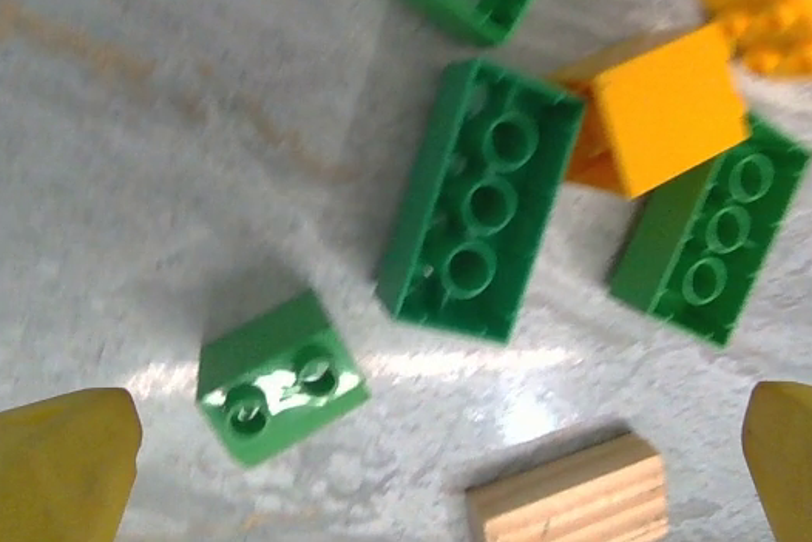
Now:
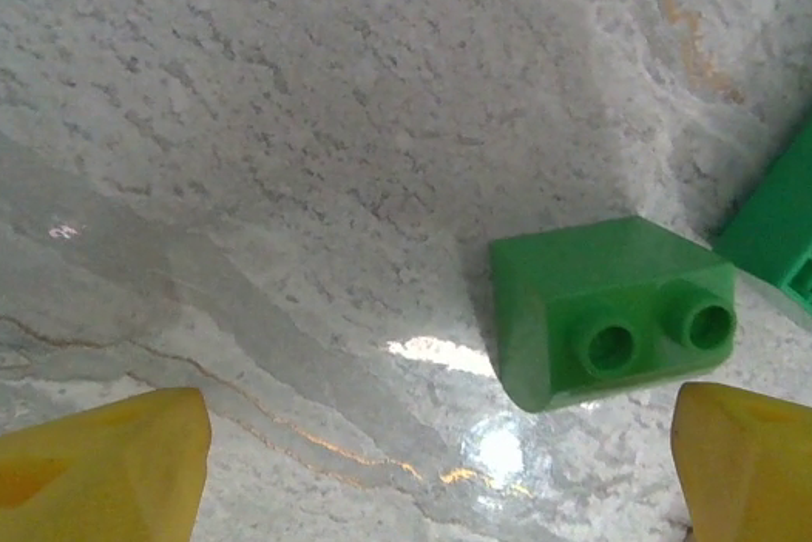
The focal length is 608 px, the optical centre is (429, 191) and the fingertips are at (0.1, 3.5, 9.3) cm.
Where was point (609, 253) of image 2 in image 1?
[264, 337]
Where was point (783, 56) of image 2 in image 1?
[378, 134]
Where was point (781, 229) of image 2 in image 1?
[396, 271]
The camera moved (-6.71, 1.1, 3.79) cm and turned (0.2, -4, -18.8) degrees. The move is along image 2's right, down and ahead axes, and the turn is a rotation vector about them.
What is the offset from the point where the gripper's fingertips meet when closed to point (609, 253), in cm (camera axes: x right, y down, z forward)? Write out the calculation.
Match in image 1: (264, 337)
Lens distortion: small
With the camera's turn undone = (264, 337) rotated by (-0.2, 4, 18.8) degrees = (270, 283)
Parallax in x = 270 - 609 = -339 px
Pixels from centre = 270 - 429 = -159 px
Depth = (focal length · move right - pixels from centre · move ahead) / parallax = (608 · (-6.71) - (-159) · 3.79) / (-339) = (-4079.68 - (-602.61)) / (-339) = -3477.07 / (-339) = 10.3 cm
Right of the camera = (x - centre x) · depth / focal length = (609 - 429) · 10.3 / 608 = 3.0 cm
Down from the camera = (y - centre y) · depth / focal length = (253 - 191) · 10.3 / 608 = 1.1 cm
Offset = (right, down, depth) - fingertips = (3.0, 1.1, 10.3) - (0.1, 3.5, 9.3) = (2.9, -2.4, 1.0) cm
Between the fingers? no
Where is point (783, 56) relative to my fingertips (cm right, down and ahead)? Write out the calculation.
Match in image 1: (378, 134)
Lens distortion: small
With the camera's turn undone = (378, 134) rotated by (-0.2, 4, 18.8) degrees = (440, 130)
Parallax in x = 440 - 783 = -343 px
Pixels from centre = 440 - 429 = 11 px
Depth = (focal length · move right - pixels from centre · move ahead) / parallax = (608 · (-6.71) - 11 · 3.79) / (-343) = (-4079.68 - 41.69) / (-343) = -4121.37 / (-343) = 12.0 cm
Right of the camera = (x - centre x) · depth / focal length = (783 - 429) · 12.0 / 608 = 7.0 cm
Down from the camera = (y - centre y) · depth / focal length = (56 - 191) · 12.0 / 608 = -2.7 cm
Offset = (right, down, depth) - fingertips = (7.0, -2.7, 12.0) - (0.1, 3.5, 9.3) = (6.9, -6.2, 2.7) cm
Between the fingers? no
